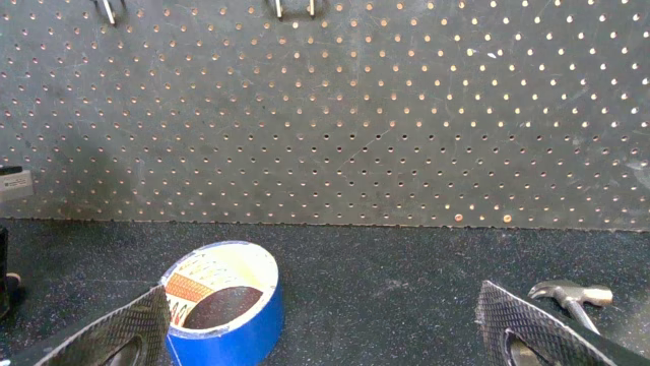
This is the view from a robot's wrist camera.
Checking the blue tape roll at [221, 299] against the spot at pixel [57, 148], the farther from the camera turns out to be the spot at pixel [57, 148].
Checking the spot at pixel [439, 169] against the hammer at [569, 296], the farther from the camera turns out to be the spot at pixel [439, 169].
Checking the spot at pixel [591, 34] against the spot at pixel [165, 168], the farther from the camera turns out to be the spot at pixel [165, 168].
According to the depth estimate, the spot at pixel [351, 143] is 32.9 centimeters from the camera.
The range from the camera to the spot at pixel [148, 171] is 36.4 centimeters.
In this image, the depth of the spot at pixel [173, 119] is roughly 33.5 centimeters.
